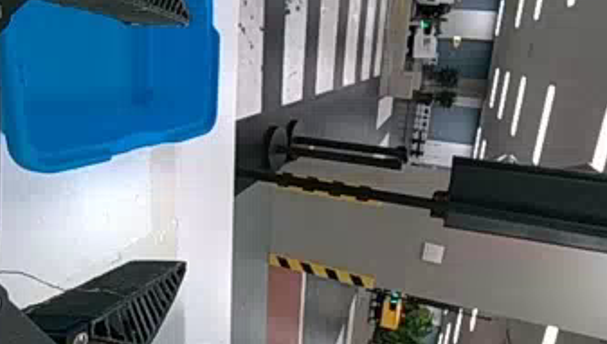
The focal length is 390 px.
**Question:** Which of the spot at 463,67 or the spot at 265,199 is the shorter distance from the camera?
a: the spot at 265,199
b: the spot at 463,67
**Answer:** a

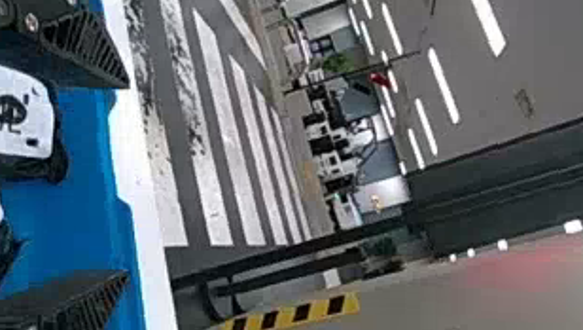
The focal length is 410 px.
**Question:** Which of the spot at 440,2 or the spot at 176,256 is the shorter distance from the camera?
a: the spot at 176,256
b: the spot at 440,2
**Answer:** a

